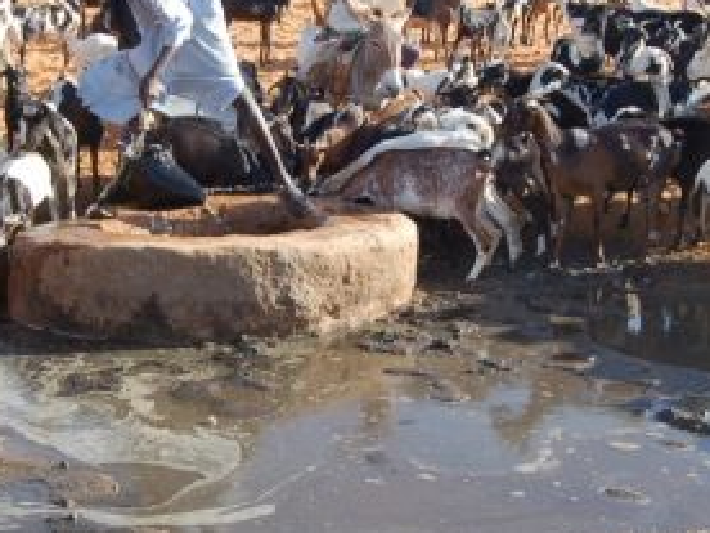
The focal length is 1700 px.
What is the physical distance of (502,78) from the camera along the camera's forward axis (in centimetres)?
1497

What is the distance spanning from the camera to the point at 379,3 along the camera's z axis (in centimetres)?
1976

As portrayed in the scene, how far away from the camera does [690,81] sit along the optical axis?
46.3 ft

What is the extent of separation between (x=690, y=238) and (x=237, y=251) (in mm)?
4173

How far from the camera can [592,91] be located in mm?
13491

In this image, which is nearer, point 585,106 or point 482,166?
point 482,166

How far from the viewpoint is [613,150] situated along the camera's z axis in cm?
1132

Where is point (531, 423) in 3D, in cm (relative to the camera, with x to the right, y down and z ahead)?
(83, 74, 804)

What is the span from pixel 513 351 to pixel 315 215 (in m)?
1.64

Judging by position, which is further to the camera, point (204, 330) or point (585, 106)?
point (585, 106)

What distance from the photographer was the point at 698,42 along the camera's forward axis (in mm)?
16608

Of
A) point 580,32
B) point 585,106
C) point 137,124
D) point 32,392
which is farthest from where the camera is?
point 580,32

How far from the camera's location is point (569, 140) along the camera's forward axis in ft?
37.2

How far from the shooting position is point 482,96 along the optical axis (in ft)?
44.8

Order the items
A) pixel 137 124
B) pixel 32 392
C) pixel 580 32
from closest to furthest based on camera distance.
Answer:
1. pixel 32 392
2. pixel 137 124
3. pixel 580 32

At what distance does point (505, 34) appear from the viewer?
22010 millimetres

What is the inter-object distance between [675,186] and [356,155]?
341cm

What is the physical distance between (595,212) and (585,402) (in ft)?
11.2

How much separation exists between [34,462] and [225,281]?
205cm

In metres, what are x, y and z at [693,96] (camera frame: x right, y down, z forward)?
(2.67, -1.34, 13.35)

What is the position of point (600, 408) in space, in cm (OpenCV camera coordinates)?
(120, 69, 830)

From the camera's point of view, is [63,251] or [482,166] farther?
[482,166]

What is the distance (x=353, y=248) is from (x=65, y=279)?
157 centimetres
